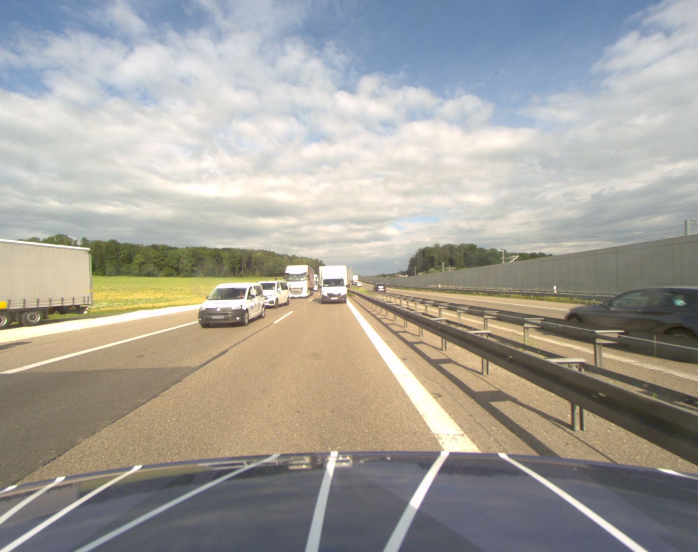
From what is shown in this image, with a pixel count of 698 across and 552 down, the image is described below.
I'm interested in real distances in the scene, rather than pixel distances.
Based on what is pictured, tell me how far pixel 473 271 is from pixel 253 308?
5029 cm

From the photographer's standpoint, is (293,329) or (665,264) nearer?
(293,329)

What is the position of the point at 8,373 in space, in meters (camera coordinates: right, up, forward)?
(-7.30, -2.07, 6.59)

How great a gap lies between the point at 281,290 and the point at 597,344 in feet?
64.4

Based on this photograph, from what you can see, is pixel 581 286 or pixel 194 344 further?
pixel 581 286

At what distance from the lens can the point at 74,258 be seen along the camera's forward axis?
1694 cm

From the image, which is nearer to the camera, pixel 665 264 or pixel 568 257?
pixel 665 264

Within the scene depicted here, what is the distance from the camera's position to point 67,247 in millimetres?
16631

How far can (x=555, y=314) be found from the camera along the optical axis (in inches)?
693

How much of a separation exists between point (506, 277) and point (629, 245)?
1877 cm

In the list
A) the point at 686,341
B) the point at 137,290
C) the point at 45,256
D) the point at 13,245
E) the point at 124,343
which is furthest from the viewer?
the point at 137,290

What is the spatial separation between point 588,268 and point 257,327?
34.0m

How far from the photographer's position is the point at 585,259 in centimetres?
3377

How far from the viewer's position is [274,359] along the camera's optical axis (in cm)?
739

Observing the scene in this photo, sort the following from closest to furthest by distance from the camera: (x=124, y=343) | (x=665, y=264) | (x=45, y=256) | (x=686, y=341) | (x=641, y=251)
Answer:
(x=686, y=341) < (x=124, y=343) < (x=45, y=256) < (x=665, y=264) < (x=641, y=251)

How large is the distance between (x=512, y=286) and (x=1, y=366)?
162 ft

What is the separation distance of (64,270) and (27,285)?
1837 mm

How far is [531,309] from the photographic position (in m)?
21.0

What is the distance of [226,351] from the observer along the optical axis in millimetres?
8319

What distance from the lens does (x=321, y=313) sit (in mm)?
18455

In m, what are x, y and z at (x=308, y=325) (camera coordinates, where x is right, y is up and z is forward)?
(-1.72, -2.04, 13.32)

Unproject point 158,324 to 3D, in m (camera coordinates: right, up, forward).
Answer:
(-9.26, -2.34, 15.28)

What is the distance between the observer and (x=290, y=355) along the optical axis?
304 inches
